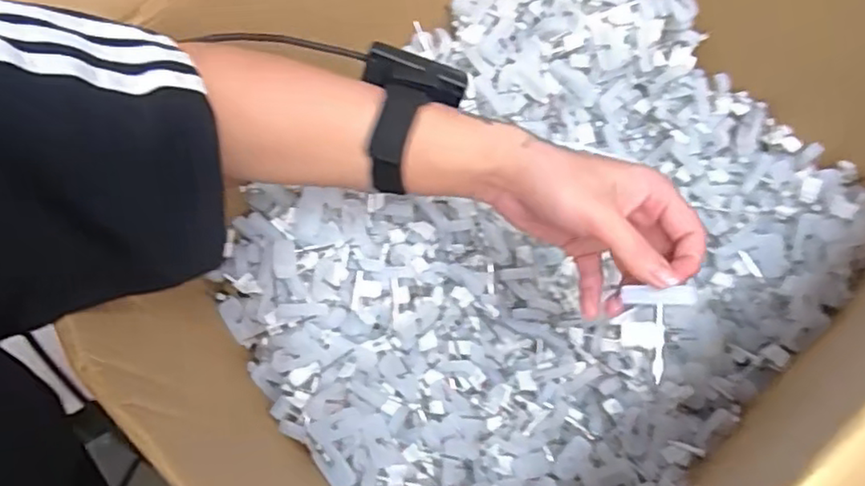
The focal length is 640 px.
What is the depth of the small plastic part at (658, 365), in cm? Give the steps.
Edge pixels: (657, 288), (657, 385)
True size ≈ 5.5 cm
Size in pixels = 385 − 288 = 97 px
Depth = focal length × true size / size in pixels = 640 × 5.5 / 97 = 36.3 cm
